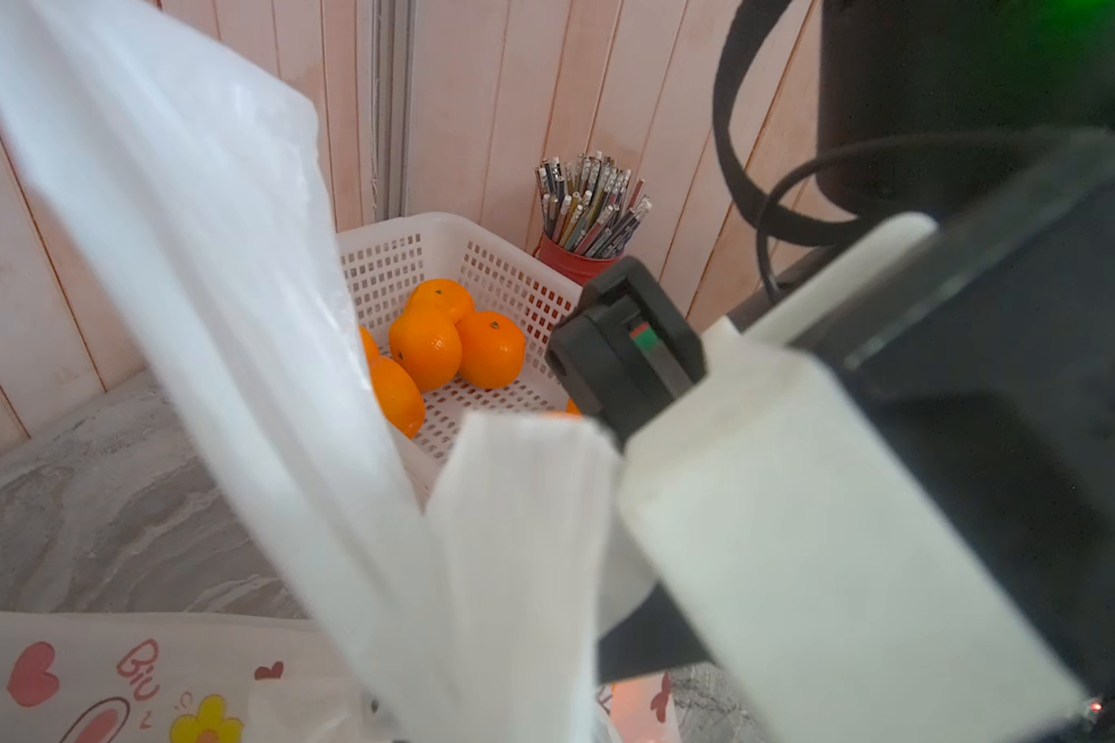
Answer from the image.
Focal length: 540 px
the orange near (x=491, y=333) real width: 2.4 inches
measured distance the white basket near (x=399, y=252) to the orange near (x=491, y=333): 5.2 inches
